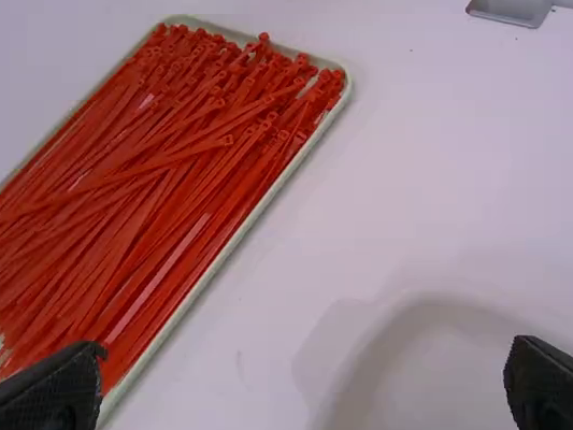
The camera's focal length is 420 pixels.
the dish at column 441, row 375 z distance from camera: 0.241 m
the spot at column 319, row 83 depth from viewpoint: 0.359 m
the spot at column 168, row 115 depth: 0.387 m
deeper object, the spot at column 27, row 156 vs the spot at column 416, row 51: The spot at column 27, row 156
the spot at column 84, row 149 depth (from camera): 0.408 m
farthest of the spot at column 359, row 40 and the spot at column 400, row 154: The spot at column 359, row 40
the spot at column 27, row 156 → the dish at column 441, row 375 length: 0.428 m
